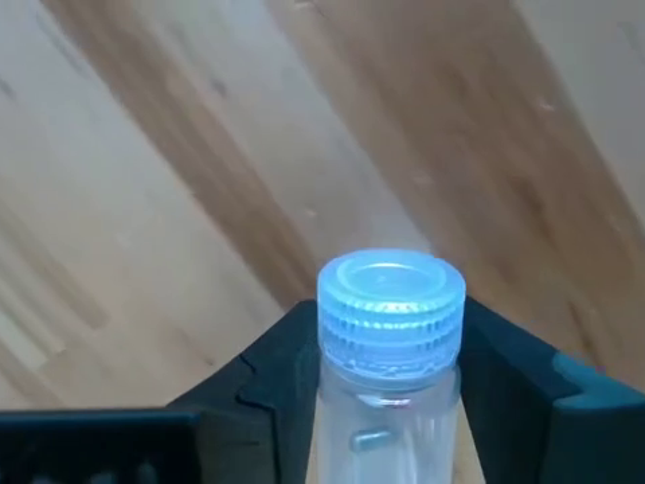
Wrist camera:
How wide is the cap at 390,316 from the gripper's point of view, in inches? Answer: Probably around 1.1 in.
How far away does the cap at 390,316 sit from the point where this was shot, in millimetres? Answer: I'd estimate 80 mm.
